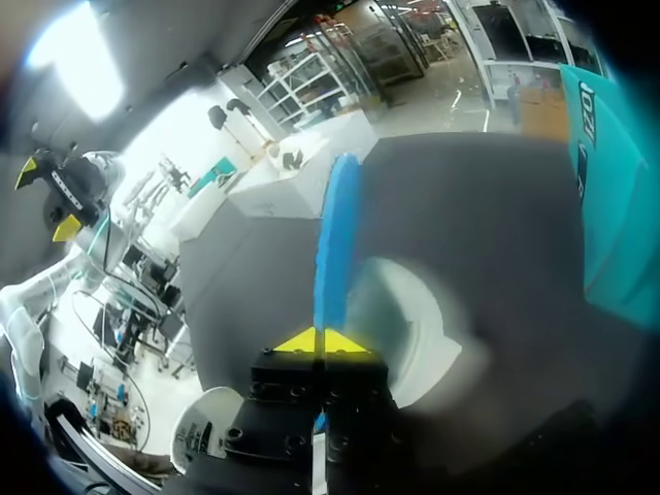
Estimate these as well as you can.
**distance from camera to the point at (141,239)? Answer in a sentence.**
It's 283 cm away.

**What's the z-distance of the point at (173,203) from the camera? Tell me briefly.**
Depth: 314 cm.

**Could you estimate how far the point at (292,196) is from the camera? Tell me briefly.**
40 cm.

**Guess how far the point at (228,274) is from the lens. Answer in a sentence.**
It's roughly 50 cm from the lens.

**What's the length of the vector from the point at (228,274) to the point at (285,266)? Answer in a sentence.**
They're about 21 cm apart.

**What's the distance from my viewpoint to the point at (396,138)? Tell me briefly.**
Somewhere near 45 cm.

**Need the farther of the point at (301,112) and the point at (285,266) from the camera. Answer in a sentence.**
The point at (301,112) is farther.

